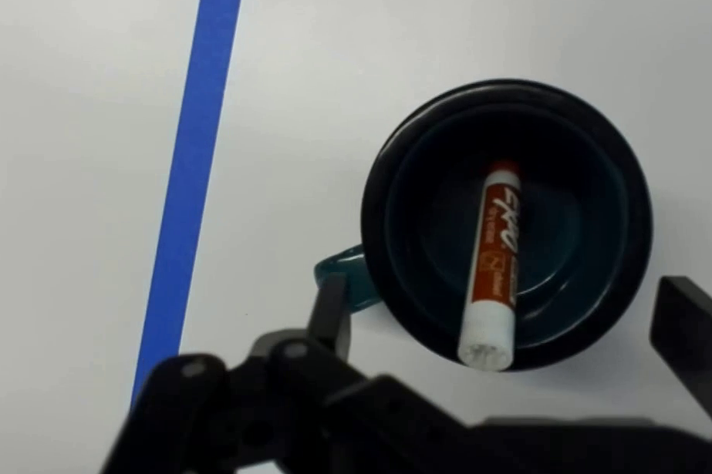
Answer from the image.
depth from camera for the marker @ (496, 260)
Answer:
The camera is separated from the marker @ (496, 260) by 0.208 m.
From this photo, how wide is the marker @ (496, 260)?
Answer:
Side to side, the width of the marker @ (496, 260) is about 0.017 m.
